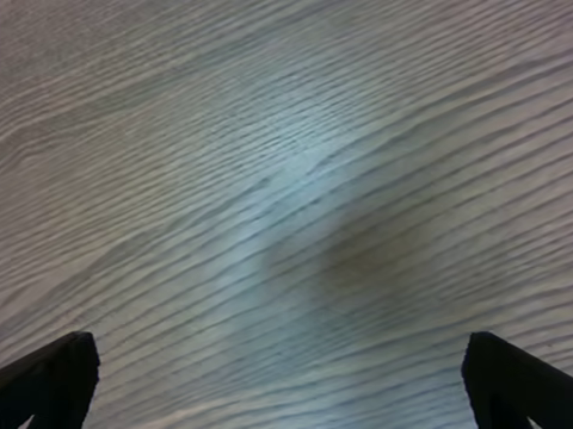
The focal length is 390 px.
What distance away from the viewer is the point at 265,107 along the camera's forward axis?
0.25 metres

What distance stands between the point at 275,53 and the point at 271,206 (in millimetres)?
97

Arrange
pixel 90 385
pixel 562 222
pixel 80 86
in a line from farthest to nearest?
pixel 80 86
pixel 562 222
pixel 90 385

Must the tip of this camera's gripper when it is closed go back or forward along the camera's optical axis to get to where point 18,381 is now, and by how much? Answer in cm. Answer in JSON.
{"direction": "back", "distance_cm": 2.8}

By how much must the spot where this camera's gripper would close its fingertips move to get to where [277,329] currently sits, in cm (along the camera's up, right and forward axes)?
(-4.0, -0.3, 15.5)

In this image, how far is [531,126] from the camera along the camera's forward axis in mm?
230

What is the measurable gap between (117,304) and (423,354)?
0.664 ft

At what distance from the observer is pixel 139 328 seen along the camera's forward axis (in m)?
0.26

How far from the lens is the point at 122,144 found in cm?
25.7

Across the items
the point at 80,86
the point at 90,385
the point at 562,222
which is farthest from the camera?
the point at 80,86

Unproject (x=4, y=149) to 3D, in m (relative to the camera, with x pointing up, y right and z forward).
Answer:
(0.046, -0.201, 0.266)

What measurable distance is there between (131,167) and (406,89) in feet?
0.60

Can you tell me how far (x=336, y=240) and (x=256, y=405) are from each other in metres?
0.12

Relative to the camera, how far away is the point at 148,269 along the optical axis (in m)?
0.26

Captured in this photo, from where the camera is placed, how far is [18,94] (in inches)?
10.38

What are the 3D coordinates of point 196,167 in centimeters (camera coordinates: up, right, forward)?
(3.1, -5.9, 25.2)

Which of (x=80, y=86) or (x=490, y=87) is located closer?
(x=490, y=87)

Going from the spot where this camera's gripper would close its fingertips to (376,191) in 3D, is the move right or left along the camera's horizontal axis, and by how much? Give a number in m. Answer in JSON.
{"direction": "right", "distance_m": 0.058}

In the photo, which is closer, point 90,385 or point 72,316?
point 90,385

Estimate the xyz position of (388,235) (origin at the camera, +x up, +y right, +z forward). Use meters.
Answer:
(-0.013, 0.063, 0.240)

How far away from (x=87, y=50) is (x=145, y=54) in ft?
0.14

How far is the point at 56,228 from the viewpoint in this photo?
0.26m

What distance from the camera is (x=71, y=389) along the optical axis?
0.08 metres

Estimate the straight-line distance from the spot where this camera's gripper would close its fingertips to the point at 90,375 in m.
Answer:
0.04

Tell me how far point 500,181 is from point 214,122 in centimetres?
17.9

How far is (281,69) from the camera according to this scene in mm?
244
